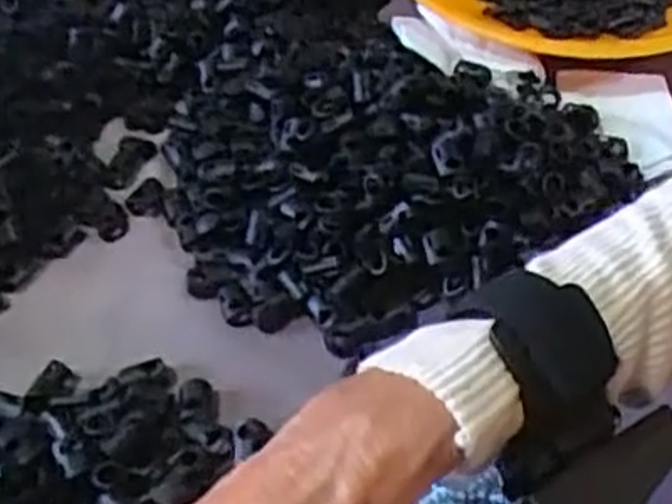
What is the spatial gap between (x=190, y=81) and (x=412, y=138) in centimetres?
14.8

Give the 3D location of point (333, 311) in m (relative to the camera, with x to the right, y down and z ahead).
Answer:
(0.000, 0.027, 0.453)

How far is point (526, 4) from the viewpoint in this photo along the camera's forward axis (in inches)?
22.68

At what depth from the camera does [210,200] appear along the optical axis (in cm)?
50.9

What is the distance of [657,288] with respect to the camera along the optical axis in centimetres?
30.3

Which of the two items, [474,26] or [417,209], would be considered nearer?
[417,209]

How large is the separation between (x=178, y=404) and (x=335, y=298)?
0.265 feet

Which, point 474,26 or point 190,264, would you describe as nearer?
point 190,264

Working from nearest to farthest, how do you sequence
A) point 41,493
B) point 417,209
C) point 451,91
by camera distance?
point 41,493 → point 417,209 → point 451,91

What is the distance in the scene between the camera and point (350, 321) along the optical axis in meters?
0.451

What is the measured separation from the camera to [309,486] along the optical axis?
27.0 centimetres

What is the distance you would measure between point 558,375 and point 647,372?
0.146ft

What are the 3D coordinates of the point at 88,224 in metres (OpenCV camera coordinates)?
(-0.123, -0.015, 0.522)

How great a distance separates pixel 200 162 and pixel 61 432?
16.1 cm

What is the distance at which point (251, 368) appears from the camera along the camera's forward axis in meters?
0.451

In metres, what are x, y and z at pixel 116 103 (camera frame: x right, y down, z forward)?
(-0.121, -0.085, 0.573)

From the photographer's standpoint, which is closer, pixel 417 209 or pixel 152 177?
pixel 417 209

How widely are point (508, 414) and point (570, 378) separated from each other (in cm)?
2.4

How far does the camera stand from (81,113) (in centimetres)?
56.9

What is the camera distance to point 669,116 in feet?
1.687

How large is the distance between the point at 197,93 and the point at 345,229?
0.146 m

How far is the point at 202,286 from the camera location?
18.86 inches

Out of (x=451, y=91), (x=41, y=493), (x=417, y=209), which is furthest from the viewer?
(x=451, y=91)
